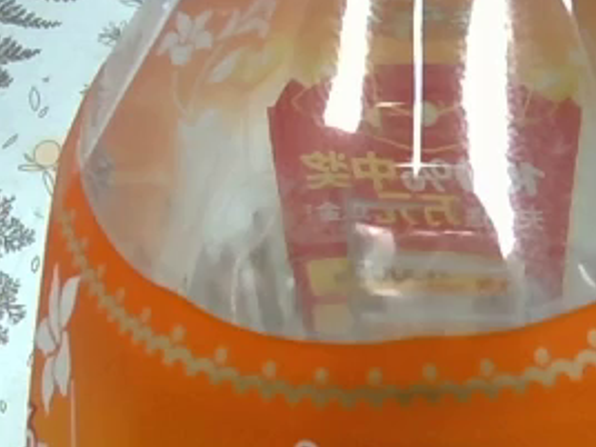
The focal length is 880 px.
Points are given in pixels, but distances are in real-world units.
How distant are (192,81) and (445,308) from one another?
3.0cm

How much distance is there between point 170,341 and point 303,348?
0.035 ft

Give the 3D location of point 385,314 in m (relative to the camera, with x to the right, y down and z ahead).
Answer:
(0.006, 0.007, 0.062)

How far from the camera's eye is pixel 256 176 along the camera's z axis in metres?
0.07

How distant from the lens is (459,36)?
0.228ft

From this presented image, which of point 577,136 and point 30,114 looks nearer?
point 577,136

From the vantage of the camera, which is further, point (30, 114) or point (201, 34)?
point (30, 114)

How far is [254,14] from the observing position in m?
0.07

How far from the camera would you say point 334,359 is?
6.2 centimetres

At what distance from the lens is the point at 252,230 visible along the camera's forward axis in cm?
6.8

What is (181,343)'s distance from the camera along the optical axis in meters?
0.07

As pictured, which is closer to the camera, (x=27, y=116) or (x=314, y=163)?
(x=314, y=163)

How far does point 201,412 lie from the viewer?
65 millimetres

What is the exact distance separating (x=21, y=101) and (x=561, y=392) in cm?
31.2

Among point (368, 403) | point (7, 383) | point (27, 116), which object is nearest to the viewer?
point (368, 403)

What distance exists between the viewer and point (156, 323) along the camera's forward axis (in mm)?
68

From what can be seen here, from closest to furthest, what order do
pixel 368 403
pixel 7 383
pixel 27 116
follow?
pixel 368 403 → pixel 7 383 → pixel 27 116

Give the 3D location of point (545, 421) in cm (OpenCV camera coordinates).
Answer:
(1.7, 1.4, 5.9)

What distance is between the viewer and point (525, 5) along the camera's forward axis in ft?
0.23

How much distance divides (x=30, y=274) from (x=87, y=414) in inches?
10.44

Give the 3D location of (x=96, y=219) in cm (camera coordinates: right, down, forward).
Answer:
(-1.6, 0.0, 7.5)

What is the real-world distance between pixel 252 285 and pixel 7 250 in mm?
281
